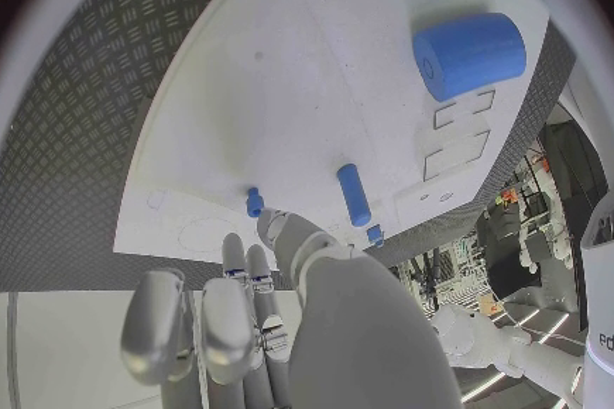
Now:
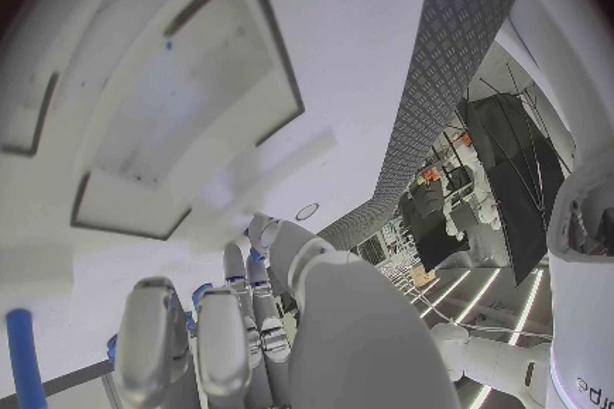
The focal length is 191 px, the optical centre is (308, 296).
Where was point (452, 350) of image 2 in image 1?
[516, 349]
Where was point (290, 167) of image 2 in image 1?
[456, 168]
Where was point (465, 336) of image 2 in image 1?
[527, 338]
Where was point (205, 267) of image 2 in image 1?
[391, 208]
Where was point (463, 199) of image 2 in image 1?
[539, 228]
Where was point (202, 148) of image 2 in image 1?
[455, 154]
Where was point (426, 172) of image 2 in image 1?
[505, 193]
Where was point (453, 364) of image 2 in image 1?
[517, 363]
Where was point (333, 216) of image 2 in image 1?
[450, 205]
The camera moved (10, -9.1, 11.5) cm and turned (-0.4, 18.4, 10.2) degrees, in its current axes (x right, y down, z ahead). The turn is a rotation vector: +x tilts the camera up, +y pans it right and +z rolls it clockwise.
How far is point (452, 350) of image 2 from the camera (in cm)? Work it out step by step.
Same point in image 1: (516, 349)
Lens distortion: too large to triangulate
Depth by eye ≈ 38.2 cm
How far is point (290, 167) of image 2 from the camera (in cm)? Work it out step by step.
Same point in image 1: (456, 168)
Lens distortion: too large to triangulate
Depth by eye ≈ 9.3 cm
